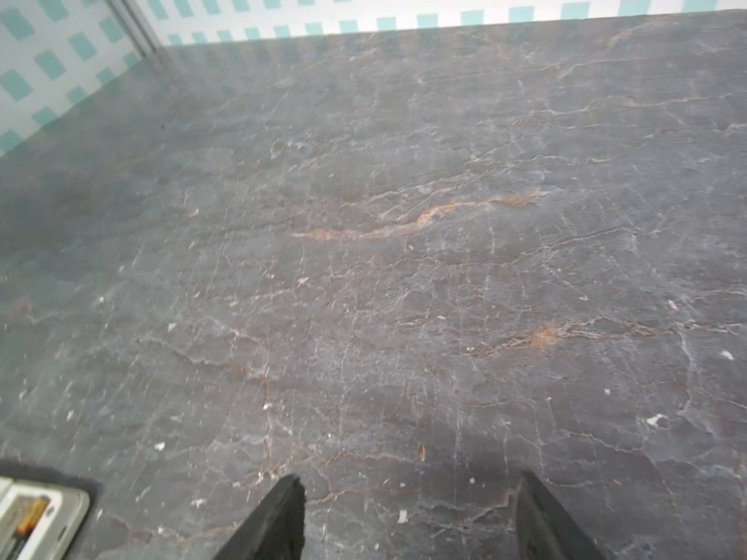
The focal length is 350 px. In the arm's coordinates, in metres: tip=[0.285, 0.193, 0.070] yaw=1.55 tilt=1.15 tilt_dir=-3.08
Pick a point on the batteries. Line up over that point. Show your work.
Batteries: at (21, 533)
Where the gripper would land: (435, 531)
Error right in the image ~ -0.182 m
Error up in the image ~ 0.004 m
Image right, in the arm's axes = (cos(yaw), sin(yaw)) = (cos(1.55), sin(1.55)) = (0.021, 1.000)
Image up, in the arm's axes = (-sin(yaw), cos(yaw)) = (-1.000, 0.021)
Move = error right * image right + error up * image up = -0.182 * (0.021, 1.000) + 0.004 * (-1.000, 0.021) = (-0.008, -0.182) m
Goal = tip + move = (0.285, 0.193) + (-0.008, -0.182) = (0.277, 0.011) m
Length of the move = sqrt((-0.008)**2 + (-0.182)**2) = 0.182 m
Lined up before moving (within 0.02 m)? 0.182 >= 0.02, so no
